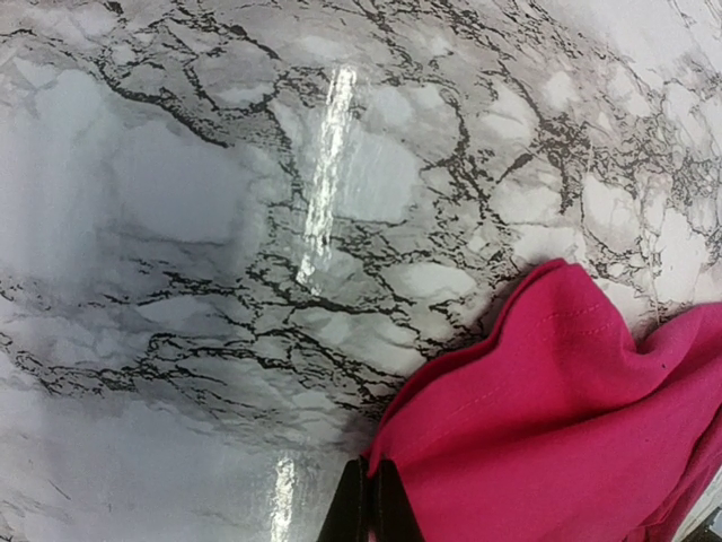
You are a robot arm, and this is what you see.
- Say the depth of the surface at column 100, row 142.
- 6.6 cm
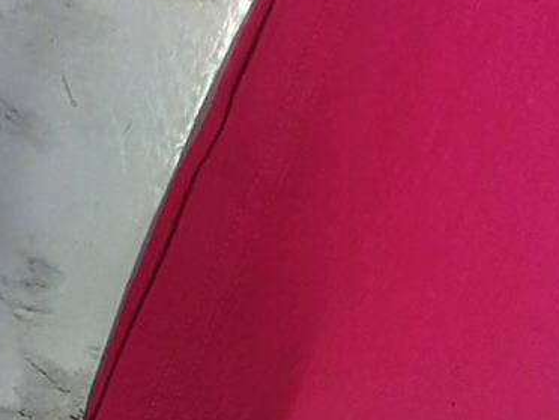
- Say the depth of the surface at column 520, row 339.
- 17.9 cm
